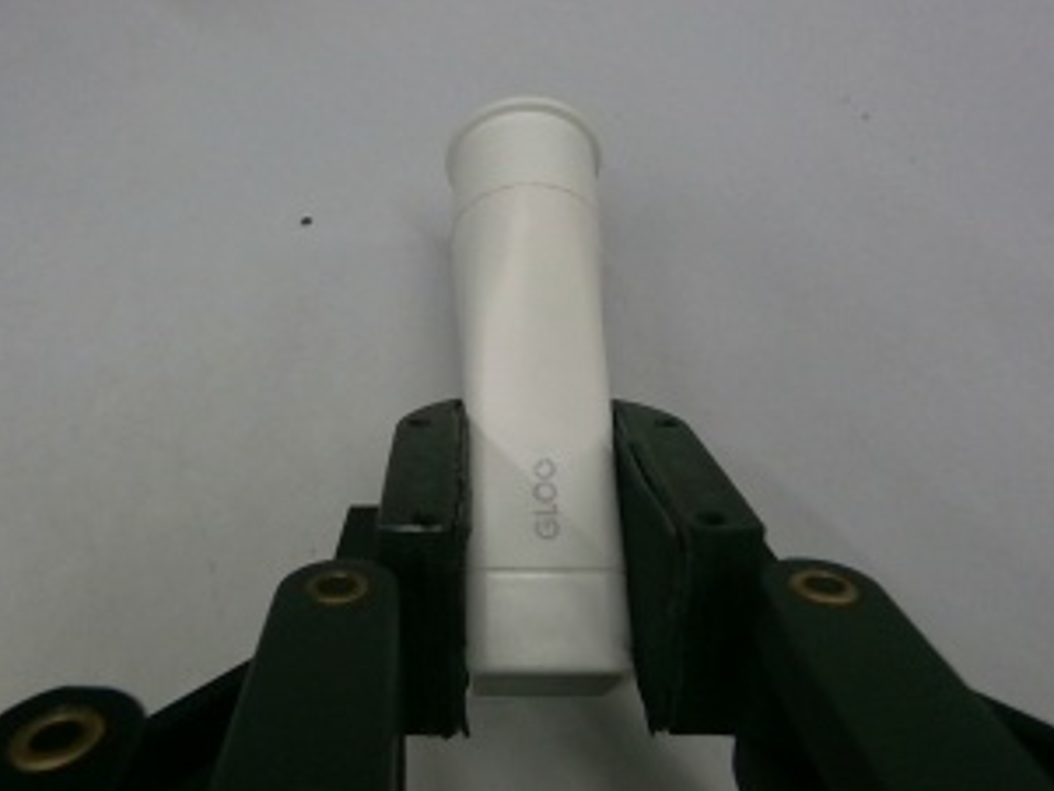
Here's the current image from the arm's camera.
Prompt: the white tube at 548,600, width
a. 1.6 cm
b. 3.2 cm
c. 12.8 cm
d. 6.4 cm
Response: a. 1.6 cm

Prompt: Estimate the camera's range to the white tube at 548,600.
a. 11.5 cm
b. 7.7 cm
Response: b. 7.7 cm

